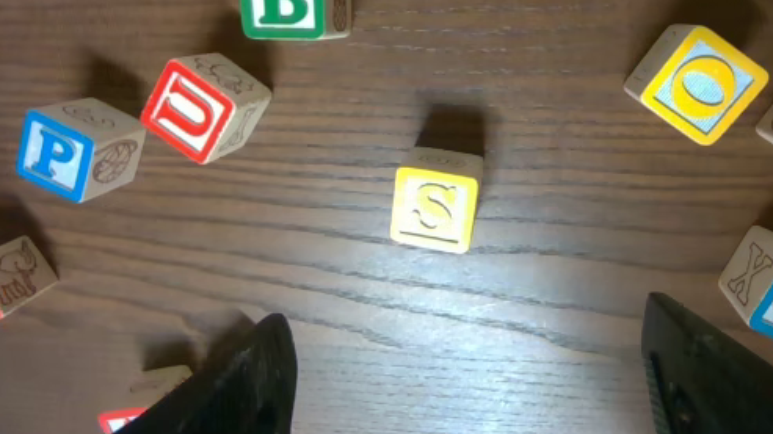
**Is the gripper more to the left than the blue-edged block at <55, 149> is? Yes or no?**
No.

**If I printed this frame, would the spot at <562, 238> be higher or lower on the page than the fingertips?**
In the frame, the spot at <562, 238> appears higher than the fingertips.

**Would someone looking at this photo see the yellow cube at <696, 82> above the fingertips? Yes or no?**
Yes.

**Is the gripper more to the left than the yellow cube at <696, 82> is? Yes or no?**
Yes.

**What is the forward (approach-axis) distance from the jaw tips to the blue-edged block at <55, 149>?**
Close to 10.9 centimeters.

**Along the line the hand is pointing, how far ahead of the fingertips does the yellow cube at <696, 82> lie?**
Still 8.7 centimeters.

